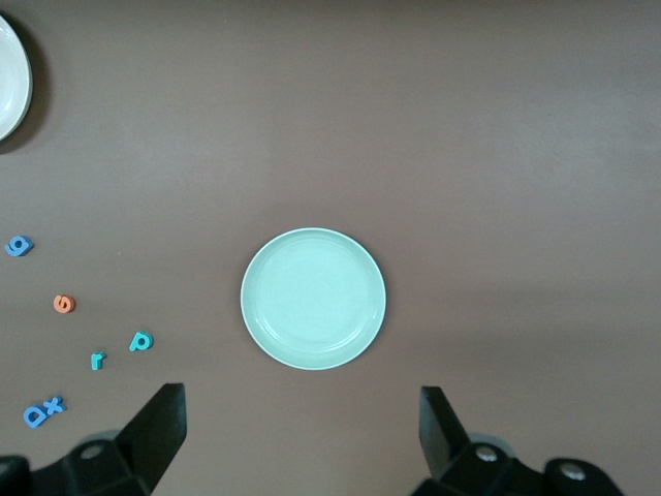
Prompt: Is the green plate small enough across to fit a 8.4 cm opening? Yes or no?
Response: No

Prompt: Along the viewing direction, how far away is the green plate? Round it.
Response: 56 cm

